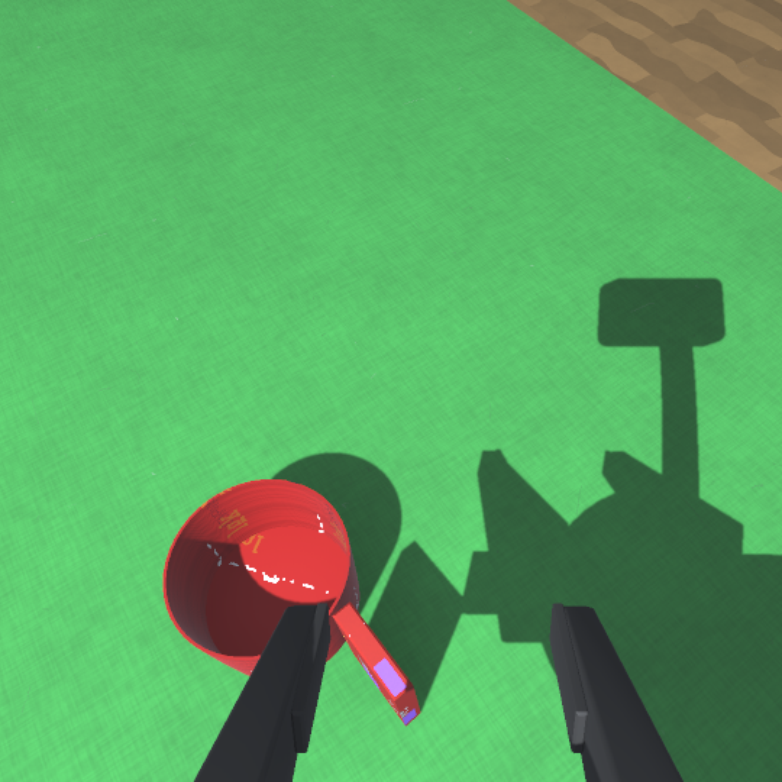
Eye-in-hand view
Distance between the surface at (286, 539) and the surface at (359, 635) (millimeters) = 86
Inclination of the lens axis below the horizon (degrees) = 57
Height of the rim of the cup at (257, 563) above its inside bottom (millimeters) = 41
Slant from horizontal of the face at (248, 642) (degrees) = 0
